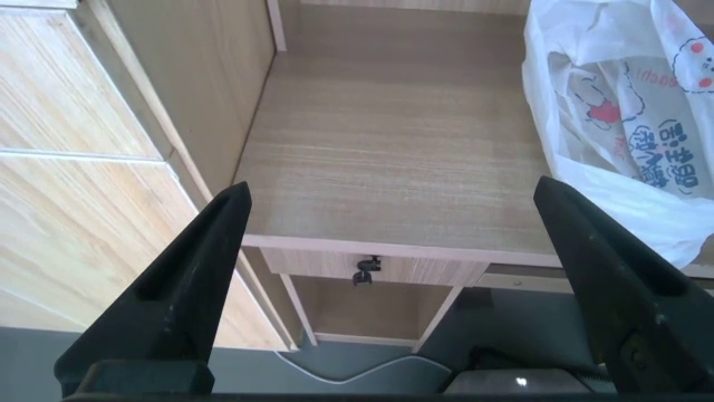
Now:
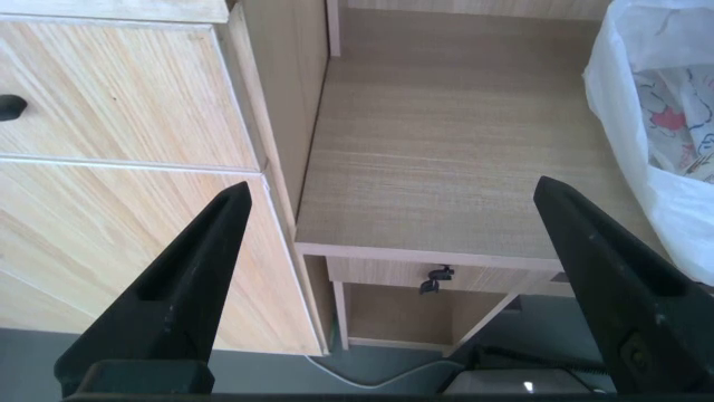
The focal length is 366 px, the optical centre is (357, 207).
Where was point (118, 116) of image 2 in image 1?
[8, 104]
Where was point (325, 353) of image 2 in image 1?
[292, 348]
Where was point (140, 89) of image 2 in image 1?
[19, 76]
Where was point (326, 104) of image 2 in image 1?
[266, 98]
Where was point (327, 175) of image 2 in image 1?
[259, 167]
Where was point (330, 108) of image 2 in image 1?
[270, 102]
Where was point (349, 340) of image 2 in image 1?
[316, 335]
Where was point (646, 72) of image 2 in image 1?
[588, 65]
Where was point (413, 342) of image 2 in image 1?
[379, 337]
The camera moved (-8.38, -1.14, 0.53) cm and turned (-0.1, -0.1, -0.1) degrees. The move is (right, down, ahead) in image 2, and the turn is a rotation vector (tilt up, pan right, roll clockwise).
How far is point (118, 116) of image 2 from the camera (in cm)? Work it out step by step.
Same point in image 1: (8, 104)
Lens distortion: small
With the camera's turn undone = (8, 104) rotated by (0.1, 0.1, 0.1) degrees = (9, 103)
Parallax in x = 9 - 118 = -109 px
Pixels from centre = 9 - 357 = -348 px
Depth = (focal length × move right - pixels from centre × move ahead) / parallax = (366 × (-8.38) - (-348) × 0.53) / (-109) = (-3067.08 - (-184.44)) / (-109) = -2882.64 / (-109) = 26.4 cm
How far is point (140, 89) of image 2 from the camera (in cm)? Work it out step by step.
Same point in image 1: (19, 76)
Lens distortion: small
With the camera's turn undone = (19, 76) rotated by (0.1, 0.1, 0.1) degrees = (20, 75)
Parallax in x = 20 - 140 = -120 px
Pixels from centre = 20 - 357 = -337 px
Depth = (focal length × move right - pixels from centre × move ahead) / parallax = (366 × (-8.38) - (-337) × 0.53) / (-120) = (-3067.08 - (-178.61)) / (-120) = -2888.47 / (-120) = 24.1 cm
